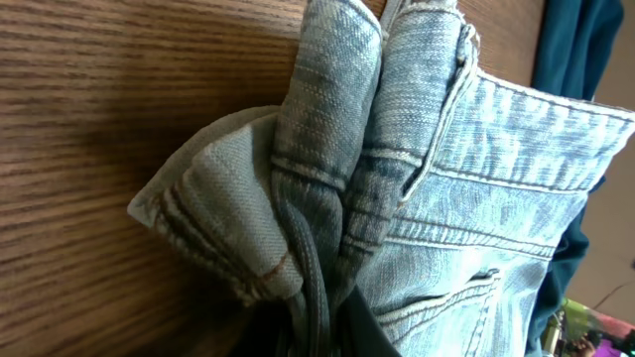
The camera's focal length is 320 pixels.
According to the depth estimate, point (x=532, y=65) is thirty-three centimetres from the camera.
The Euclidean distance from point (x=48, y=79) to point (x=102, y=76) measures one centimetre.
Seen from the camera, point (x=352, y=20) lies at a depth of eight centimetres.
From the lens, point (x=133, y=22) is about seven centimetres away.
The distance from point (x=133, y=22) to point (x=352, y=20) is five centimetres.
